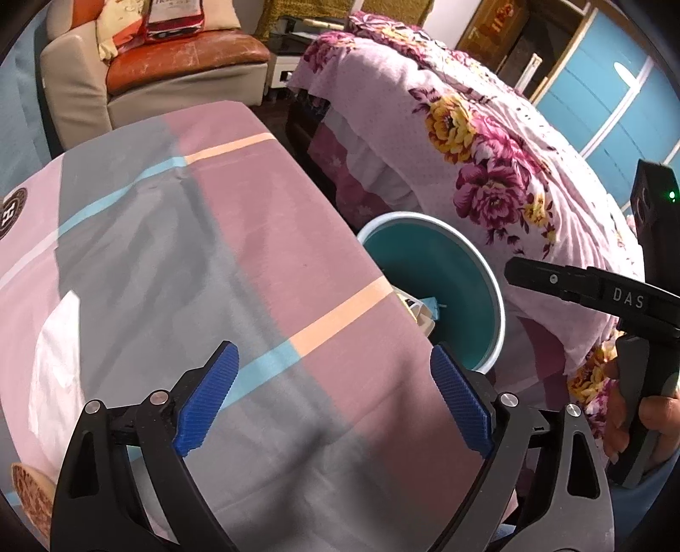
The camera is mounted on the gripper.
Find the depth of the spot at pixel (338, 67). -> approximately 0.443 m
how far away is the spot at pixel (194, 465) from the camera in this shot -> approximately 0.110 m
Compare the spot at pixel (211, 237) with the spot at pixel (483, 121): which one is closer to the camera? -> the spot at pixel (211, 237)
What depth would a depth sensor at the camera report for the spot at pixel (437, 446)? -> approximately 0.154 m
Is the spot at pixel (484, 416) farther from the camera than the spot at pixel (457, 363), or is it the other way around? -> the spot at pixel (457, 363)
